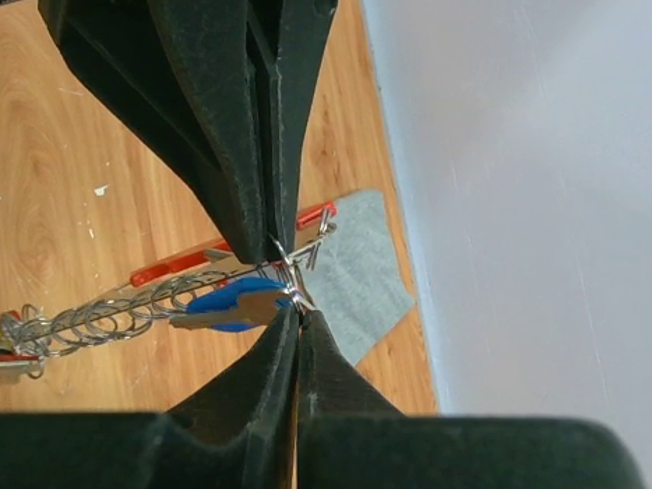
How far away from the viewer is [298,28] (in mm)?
110

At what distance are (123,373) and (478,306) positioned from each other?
51.7 centimetres

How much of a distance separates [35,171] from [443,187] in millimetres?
564

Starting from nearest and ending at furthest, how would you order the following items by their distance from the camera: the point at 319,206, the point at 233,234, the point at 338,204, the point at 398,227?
the point at 233,234 < the point at 319,206 < the point at 338,204 < the point at 398,227

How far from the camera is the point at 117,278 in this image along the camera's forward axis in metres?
0.494

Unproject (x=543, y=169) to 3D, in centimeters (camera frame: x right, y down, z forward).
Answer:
(29.3, -10.0, 73.0)

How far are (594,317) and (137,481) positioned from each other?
75.8cm

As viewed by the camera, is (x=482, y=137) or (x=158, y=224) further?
(x=482, y=137)

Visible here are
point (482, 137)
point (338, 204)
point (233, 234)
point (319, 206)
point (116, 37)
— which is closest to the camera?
point (116, 37)

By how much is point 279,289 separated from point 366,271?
578 millimetres

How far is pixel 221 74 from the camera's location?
103 millimetres

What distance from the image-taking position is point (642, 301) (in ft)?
2.160

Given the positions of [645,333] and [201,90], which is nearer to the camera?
[201,90]

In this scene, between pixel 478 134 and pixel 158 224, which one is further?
pixel 478 134

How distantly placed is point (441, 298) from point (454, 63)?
1.157 feet

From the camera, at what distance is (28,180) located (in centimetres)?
45.3

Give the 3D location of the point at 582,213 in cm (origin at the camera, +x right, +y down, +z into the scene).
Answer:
(33.1, -4.0, 69.9)

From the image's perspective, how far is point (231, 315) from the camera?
0.563 ft

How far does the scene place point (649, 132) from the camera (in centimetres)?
64.6

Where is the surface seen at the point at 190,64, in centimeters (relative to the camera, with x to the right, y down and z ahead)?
(-2.4, -3.2, 9.7)

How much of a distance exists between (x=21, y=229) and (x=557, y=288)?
0.631 metres

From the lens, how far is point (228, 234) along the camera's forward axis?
6.05 inches

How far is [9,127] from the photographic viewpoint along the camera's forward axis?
449 mm
